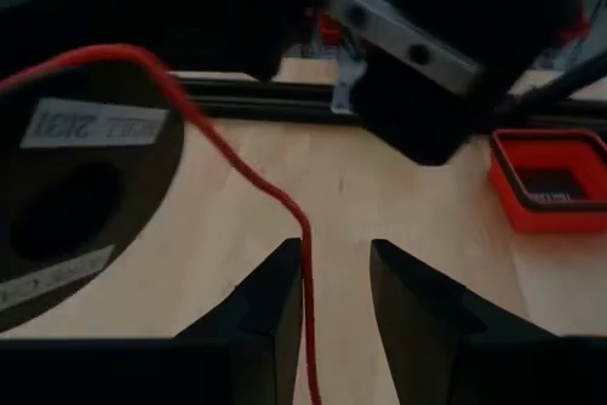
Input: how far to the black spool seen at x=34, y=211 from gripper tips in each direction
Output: For the jaws to reach the black spool seen at x=34, y=211, they need to travel 63 mm to the left, 25 mm up and 26 mm back.
